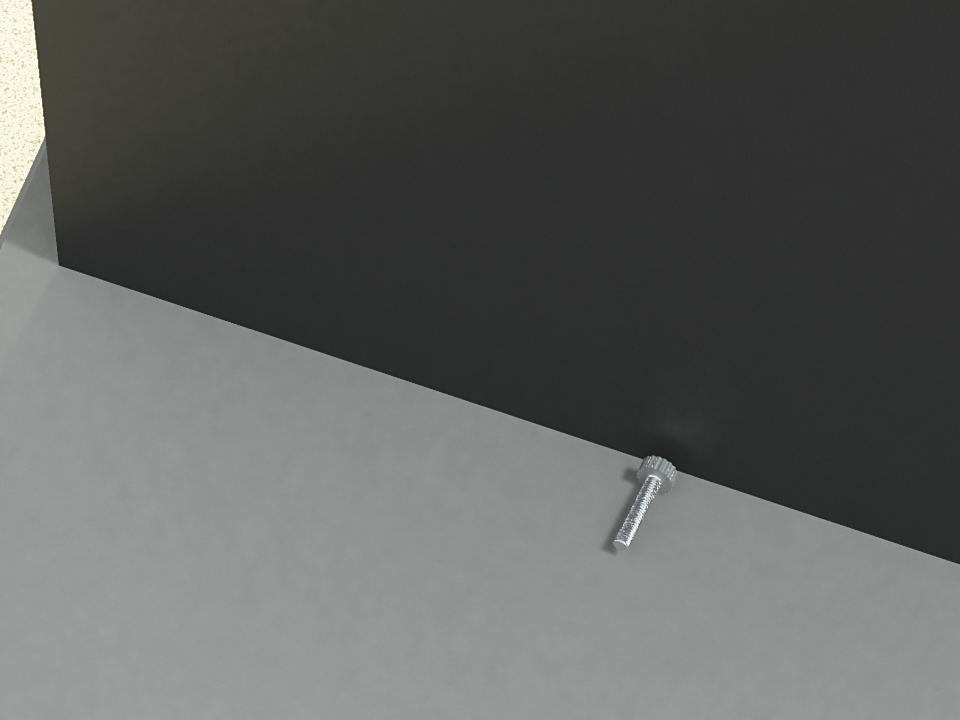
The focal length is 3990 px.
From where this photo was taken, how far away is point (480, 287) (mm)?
720 mm
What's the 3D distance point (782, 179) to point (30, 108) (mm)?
973 mm
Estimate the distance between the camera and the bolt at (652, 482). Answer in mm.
731 mm
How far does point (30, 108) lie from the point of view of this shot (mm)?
1608 mm
